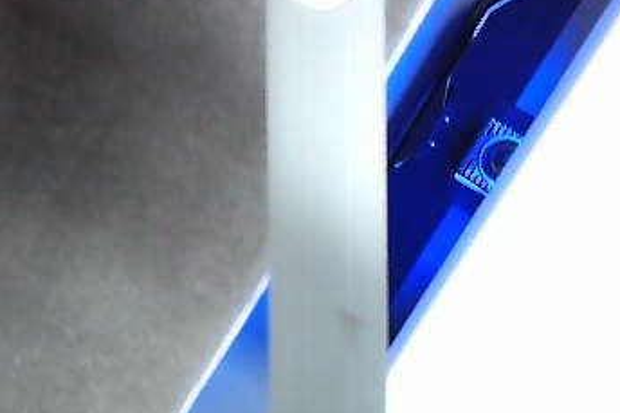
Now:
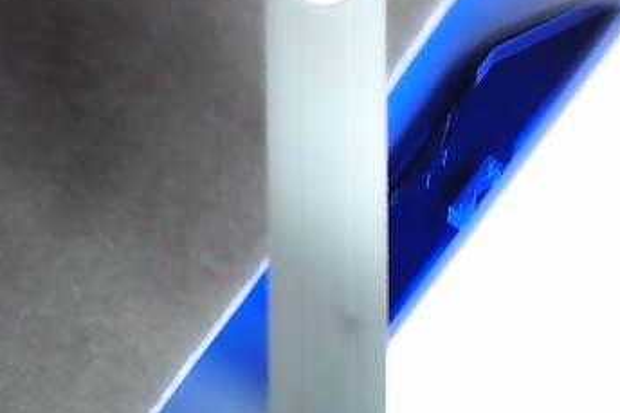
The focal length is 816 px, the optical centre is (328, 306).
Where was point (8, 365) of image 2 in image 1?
[12, 406]
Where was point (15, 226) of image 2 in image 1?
[3, 267]
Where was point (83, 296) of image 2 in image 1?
[79, 331]
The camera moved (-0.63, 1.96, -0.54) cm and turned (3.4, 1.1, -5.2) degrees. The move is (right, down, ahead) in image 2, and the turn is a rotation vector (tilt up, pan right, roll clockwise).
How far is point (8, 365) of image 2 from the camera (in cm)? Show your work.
In image 1: (12, 406)
Lens distortion: small
With the camera's turn undone = (12, 406) rotated by (-3.4, -1.1, 5.2) degrees = (-19, 426)
Shift in y = 426 - 365 = 61 px
Pixels from centre = 426 - 306 = 120 px
Depth = (focal length * move down - pixels from centre * move ahead) / shift = (816 * 1.96 - 120 * (-0.54)) / 61 = (1599.36 - (-64.8)) / 61 = 1664.16 / 61 = 27.3 cm
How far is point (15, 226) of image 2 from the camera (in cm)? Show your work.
In image 1: (3, 267)
Lens distortion: small
With the camera's turn undone = (3, 267) rotated by (-3.4, -1.1, 5.2) degrees = (-12, 285)
Shift in y = 285 - 226 = 59 px
Pixels from centre = 285 - 306 = -21 px
Depth = (focal length * move down - pixels from centre * move ahead) / shift = (816 * 1.96 - (-21) * (-0.54)) / 59 = (1599.36 - 11.34) / 59 = 1588.02 / 59 = 26.9 cm
